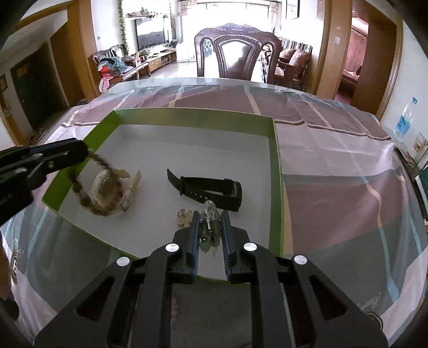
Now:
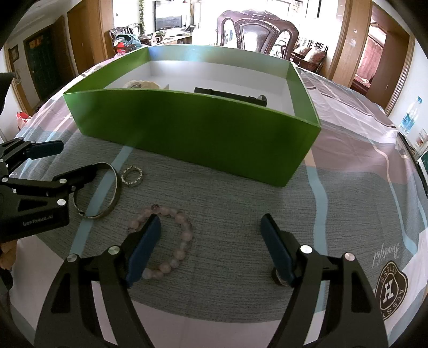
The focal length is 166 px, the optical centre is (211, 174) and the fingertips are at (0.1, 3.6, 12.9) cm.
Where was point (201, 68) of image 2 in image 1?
[176, 131]
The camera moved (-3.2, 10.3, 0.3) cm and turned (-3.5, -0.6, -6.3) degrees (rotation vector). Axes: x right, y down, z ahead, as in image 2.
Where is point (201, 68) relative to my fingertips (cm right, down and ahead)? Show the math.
Same point in image 1: (176, 131)
Lens distortion: too large to triangulate
Estimated depth ≈ 25.6 cm
Right of the camera ≈ -1.7 cm
Down from the camera ≈ -19.4 cm
From the fingertips = (right, down, depth) - fingertips = (-1.7, -19.4, 25.6) - (0.1, 3.6, 12.9) = (-1.8, -23.0, 12.7) cm
Between the fingers? no
